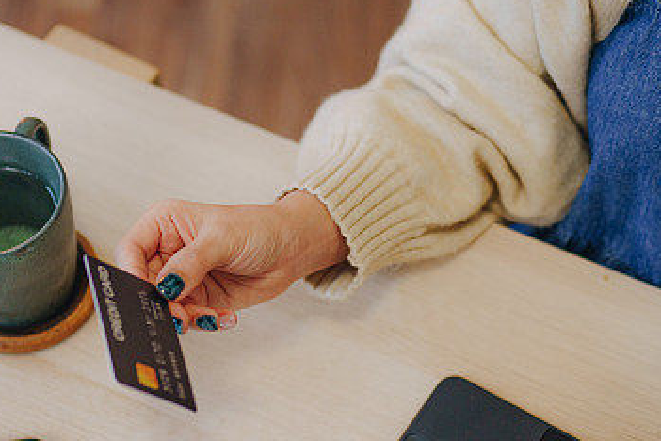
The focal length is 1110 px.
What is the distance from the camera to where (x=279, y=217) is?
2.68 feet

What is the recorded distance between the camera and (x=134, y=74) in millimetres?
1186

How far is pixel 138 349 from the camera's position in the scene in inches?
28.4

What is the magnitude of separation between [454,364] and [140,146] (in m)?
0.32

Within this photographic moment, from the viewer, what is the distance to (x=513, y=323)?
2.79 ft

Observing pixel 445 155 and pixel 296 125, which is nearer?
pixel 445 155

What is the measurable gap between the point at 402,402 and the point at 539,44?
295 mm

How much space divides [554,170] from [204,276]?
31cm

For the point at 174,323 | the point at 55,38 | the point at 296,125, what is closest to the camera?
the point at 174,323

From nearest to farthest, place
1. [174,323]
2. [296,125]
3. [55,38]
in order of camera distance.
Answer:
[174,323] → [55,38] → [296,125]

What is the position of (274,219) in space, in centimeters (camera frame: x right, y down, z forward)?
(-4, 0, 81)

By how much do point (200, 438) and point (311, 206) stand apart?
0.19 meters

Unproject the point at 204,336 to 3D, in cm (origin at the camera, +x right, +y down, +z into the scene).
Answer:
(-10, 9, 85)

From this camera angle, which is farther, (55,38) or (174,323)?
(55,38)

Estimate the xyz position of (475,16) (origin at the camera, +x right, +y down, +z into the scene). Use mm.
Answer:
(114, -158, 876)

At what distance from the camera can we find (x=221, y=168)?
925 mm

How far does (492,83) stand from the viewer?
88 cm

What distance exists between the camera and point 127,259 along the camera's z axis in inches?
30.4

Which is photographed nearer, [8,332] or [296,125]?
[8,332]

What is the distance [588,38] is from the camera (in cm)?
85

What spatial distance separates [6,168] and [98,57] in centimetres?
43

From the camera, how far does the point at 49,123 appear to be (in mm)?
957

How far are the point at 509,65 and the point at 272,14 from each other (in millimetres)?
1190
